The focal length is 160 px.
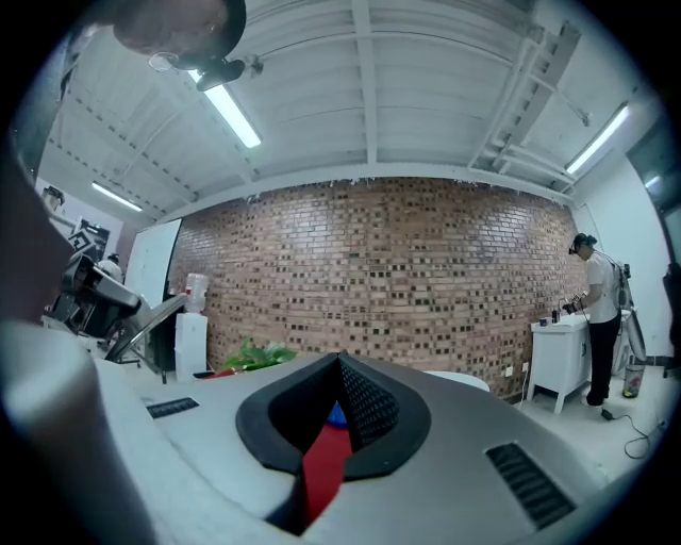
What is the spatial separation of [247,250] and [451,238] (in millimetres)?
2442

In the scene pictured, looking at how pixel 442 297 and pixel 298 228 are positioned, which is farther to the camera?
pixel 298 228

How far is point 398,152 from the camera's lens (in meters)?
1.94

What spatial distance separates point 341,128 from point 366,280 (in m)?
1.93

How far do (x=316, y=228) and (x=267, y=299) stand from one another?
0.98 m

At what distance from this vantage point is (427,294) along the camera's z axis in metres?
1.42

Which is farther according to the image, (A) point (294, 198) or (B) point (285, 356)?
(A) point (294, 198)

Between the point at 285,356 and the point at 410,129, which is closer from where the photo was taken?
the point at 285,356

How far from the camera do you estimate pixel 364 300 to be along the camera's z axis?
59.22 inches

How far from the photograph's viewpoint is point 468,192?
161.6cm

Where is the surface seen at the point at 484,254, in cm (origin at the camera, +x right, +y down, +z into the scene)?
(162.4, -17.1, 140.3)

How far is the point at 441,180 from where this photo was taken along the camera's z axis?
171.5 cm

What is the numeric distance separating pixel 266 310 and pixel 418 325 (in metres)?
1.58

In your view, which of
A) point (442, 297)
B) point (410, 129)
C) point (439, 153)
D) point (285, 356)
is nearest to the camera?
point (285, 356)

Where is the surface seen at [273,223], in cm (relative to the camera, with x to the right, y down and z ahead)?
(-81.6, -61.0, 194.3)

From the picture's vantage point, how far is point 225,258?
1971mm

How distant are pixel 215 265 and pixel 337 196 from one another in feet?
6.38

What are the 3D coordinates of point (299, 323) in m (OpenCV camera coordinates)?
(-0.387, 0.538, 1.570)

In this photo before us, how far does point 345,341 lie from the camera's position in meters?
1.45

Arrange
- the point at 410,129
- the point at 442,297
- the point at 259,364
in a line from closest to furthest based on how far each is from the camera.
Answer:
the point at 259,364 → the point at 442,297 → the point at 410,129

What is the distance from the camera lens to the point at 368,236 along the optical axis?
1.66m

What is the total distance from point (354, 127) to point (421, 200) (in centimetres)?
125.8

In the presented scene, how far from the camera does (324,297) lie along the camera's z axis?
158.4cm
